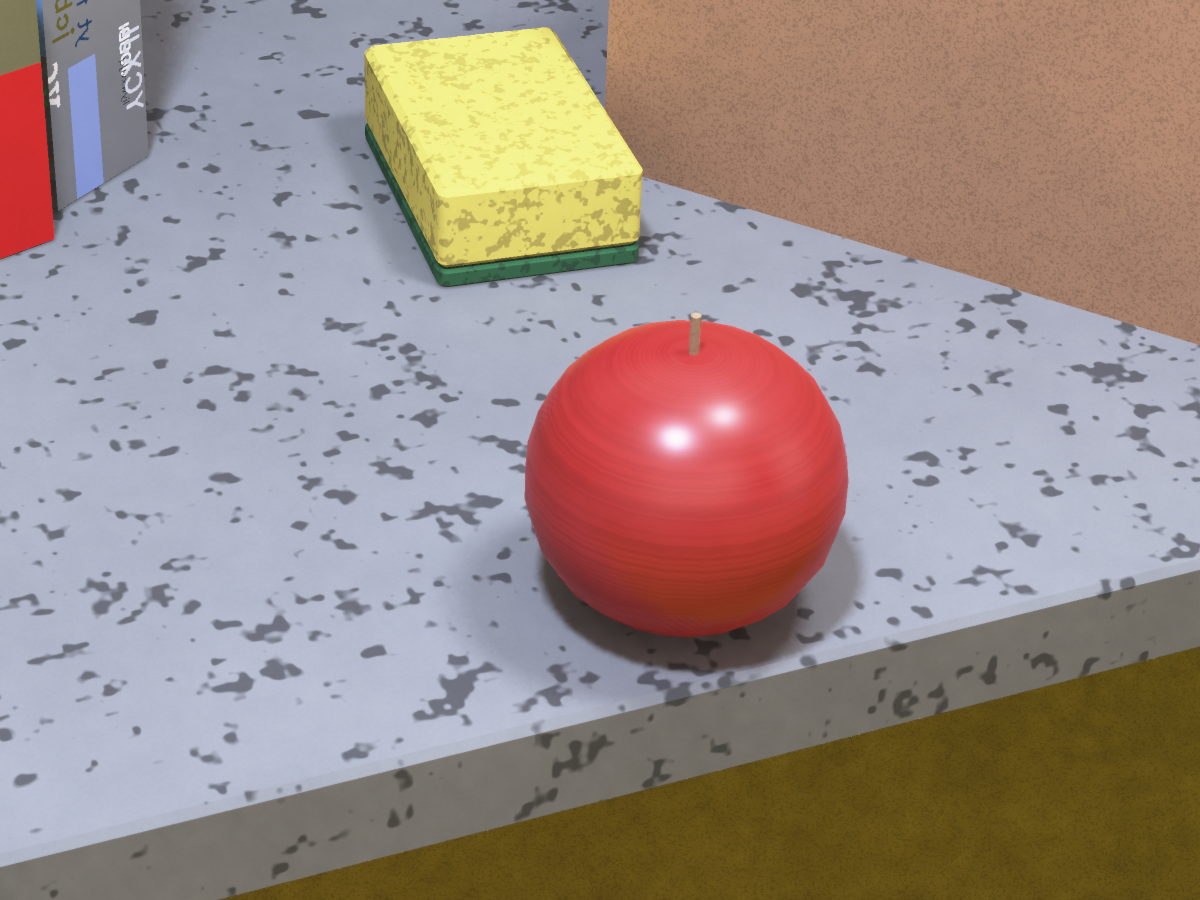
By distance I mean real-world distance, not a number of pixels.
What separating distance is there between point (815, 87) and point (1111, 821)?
982 millimetres

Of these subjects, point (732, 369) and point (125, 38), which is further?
point (125, 38)

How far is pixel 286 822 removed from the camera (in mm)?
689

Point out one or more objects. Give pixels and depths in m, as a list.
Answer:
- sponge (501,156): 0.862 m

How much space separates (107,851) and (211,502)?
0.417 ft

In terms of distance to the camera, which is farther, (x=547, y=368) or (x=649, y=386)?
(x=547, y=368)

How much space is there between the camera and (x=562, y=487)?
2.303 feet

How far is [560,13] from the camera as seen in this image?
1.010m

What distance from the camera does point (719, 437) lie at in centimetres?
69.1

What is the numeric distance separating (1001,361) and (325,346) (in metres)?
0.188

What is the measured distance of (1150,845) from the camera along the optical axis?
1.754m

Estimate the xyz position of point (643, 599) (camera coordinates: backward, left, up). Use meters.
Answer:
(-0.703, -0.010, -0.035)

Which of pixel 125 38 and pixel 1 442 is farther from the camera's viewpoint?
pixel 125 38

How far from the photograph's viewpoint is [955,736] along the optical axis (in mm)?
1828

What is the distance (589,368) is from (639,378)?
16 mm

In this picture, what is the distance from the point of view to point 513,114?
883 mm

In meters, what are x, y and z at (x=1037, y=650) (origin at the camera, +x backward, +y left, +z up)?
(-0.760, -0.110, -0.050)

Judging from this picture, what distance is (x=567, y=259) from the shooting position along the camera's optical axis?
0.869 metres
